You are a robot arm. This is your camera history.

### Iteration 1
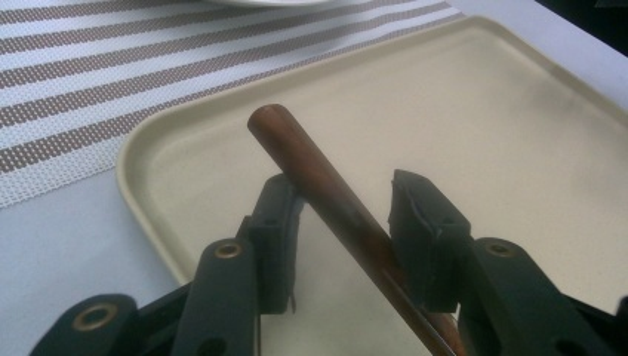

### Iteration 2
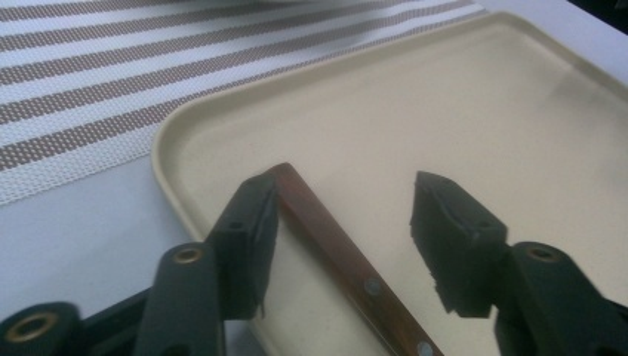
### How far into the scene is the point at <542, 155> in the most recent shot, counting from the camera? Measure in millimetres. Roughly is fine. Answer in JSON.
{"answer_mm": 215}

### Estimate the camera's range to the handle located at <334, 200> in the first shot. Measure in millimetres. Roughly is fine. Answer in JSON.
{"answer_mm": 89}

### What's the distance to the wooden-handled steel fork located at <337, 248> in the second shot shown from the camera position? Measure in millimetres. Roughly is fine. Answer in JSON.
{"answer_mm": 123}

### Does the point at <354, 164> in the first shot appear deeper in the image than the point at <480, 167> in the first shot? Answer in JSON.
{"answer": false}

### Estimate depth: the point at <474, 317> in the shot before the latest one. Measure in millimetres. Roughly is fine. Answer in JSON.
{"answer_mm": 67}

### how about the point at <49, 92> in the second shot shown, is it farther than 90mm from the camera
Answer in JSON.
{"answer": true}

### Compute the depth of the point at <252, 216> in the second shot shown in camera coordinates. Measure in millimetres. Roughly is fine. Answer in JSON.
{"answer_mm": 75}

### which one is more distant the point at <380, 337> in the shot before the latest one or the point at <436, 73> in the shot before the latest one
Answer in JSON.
{"answer": "point at <436, 73> in the shot before the latest one"}

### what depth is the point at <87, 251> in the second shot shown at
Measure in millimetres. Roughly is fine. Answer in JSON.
{"answer_mm": 111}

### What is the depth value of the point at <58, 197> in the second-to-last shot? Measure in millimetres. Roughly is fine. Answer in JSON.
{"answer_mm": 122}

